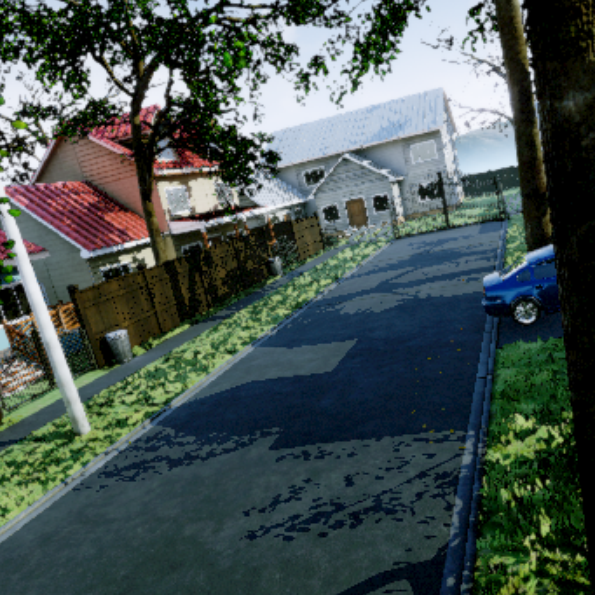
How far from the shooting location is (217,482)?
335 inches

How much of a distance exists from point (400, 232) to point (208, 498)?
3051cm

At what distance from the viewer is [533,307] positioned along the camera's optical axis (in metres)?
11.9

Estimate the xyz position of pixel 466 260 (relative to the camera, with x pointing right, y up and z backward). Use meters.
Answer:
(6.86, 1.45, -21.92)

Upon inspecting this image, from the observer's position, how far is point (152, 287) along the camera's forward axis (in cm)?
2039

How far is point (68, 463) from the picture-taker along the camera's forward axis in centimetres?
1084

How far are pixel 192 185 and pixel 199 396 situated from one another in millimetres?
20440

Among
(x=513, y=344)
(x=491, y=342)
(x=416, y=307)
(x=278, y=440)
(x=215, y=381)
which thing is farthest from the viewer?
(x=416, y=307)

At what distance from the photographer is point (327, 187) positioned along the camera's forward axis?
140 feet

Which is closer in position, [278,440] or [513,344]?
[278,440]

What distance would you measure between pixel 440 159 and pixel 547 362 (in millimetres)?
35033

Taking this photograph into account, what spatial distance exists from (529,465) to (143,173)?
65.6 ft

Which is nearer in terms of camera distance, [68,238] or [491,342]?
[491,342]

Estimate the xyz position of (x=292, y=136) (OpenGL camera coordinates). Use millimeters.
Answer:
(-199, 13848, -49332)

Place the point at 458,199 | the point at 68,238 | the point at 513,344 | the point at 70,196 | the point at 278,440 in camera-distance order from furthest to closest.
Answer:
the point at 458,199
the point at 70,196
the point at 68,238
the point at 513,344
the point at 278,440

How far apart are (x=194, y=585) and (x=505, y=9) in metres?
17.7

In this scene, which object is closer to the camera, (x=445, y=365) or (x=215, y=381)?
(x=445, y=365)

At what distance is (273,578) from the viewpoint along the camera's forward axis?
5.96 m

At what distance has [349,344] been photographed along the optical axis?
46.3 ft

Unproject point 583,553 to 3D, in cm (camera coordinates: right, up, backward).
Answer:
(274, -245, -499)

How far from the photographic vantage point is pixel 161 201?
28539 millimetres

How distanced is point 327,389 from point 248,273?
16442 millimetres

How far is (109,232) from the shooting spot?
2608 centimetres
